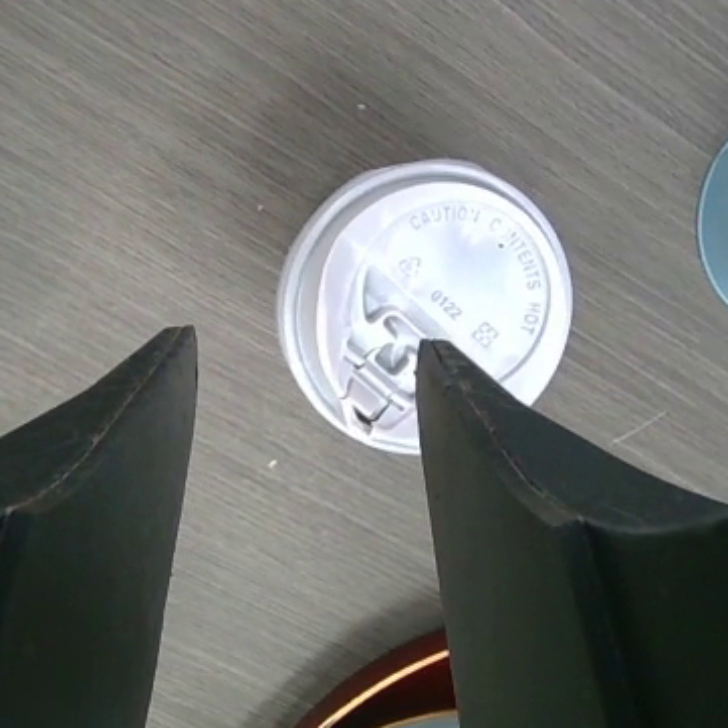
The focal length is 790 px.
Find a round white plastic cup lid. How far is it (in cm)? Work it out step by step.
Pixel: (428, 251)
Edges: (287, 358), (557, 240)
Size in the image = √((557 - 287)² + (358 - 240)²) = 295 px
True size ≈ 8.6 cm
Depth = focal length · true size / size in the image = 790 · 8.6 / 295 = 23.0 cm
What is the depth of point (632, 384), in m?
0.353
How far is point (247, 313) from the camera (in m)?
0.324
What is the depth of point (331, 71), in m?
0.317
